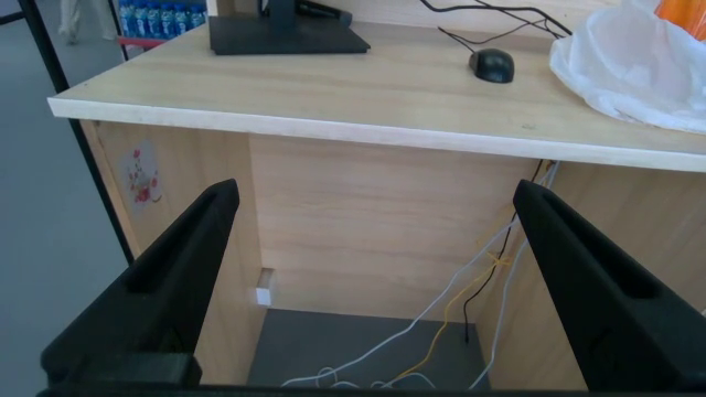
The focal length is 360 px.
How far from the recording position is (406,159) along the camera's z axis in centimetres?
94.3

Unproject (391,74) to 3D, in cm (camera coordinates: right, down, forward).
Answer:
(5.1, -16.6, 44.7)

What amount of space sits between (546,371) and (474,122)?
855 mm

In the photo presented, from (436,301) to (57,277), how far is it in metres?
1.392

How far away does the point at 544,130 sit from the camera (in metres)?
0.347

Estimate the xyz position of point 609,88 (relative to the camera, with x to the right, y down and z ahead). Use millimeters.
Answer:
(316, -145, 430)

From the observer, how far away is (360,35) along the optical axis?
616 millimetres

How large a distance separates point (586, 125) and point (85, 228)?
1.729 meters

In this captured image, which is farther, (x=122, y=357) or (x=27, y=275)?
(x=27, y=275)

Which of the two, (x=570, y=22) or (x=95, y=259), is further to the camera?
(x=95, y=259)

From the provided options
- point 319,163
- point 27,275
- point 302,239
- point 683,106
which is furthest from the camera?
point 27,275

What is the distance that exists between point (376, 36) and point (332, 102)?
32.9 cm

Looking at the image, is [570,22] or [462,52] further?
[570,22]

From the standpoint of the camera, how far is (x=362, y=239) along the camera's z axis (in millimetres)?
1126

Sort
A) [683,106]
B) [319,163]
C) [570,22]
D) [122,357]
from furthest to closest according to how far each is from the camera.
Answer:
1. [319,163]
2. [570,22]
3. [683,106]
4. [122,357]

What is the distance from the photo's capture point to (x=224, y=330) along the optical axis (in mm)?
875

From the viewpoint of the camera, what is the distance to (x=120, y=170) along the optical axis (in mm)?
428

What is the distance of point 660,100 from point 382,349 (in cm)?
110.0

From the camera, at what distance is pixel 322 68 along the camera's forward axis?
44.0cm

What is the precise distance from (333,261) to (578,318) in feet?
3.673

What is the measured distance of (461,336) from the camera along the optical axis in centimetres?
129.9

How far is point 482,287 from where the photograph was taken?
122.7 centimetres

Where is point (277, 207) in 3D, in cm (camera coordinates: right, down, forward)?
(-21.7, 0.3, 106.5)
